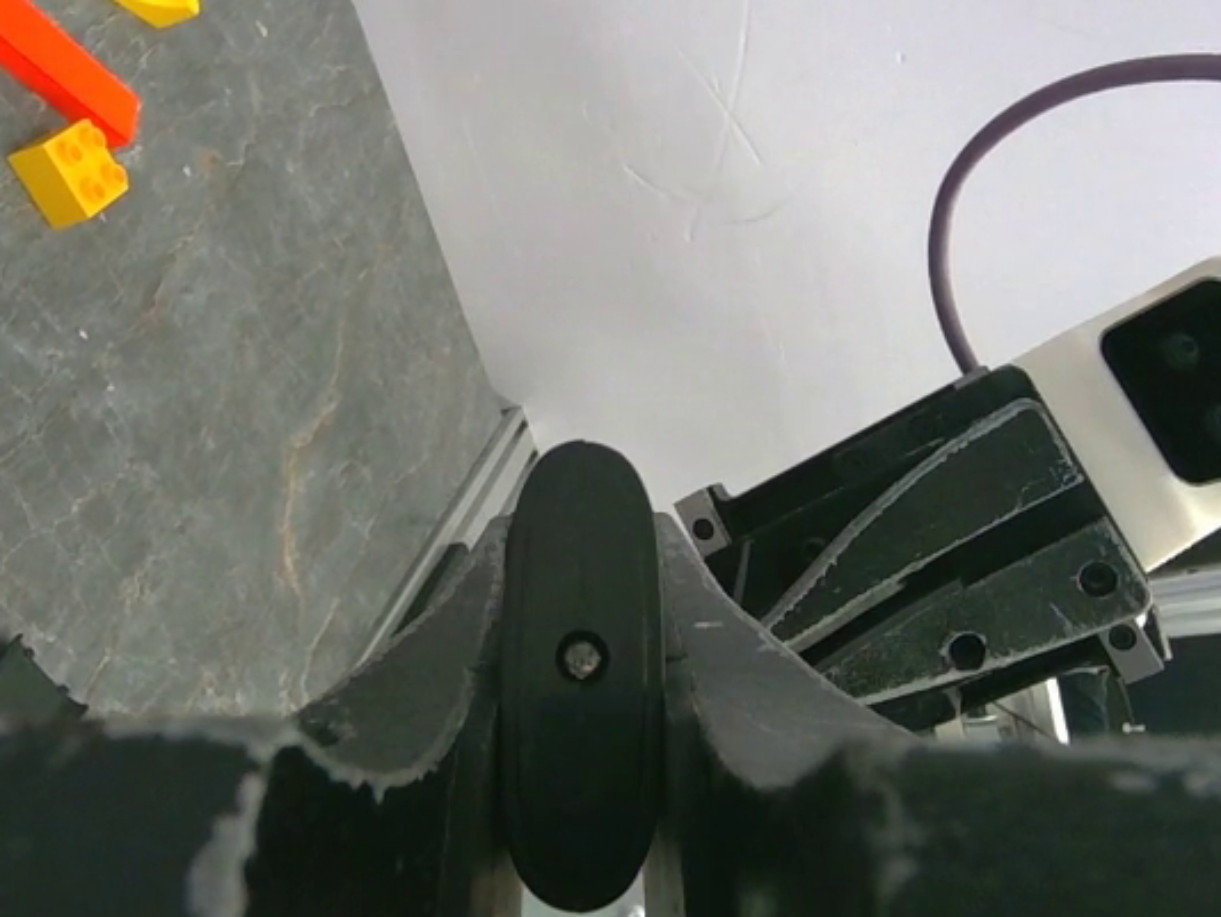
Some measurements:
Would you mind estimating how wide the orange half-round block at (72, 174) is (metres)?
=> roughly 0.034m
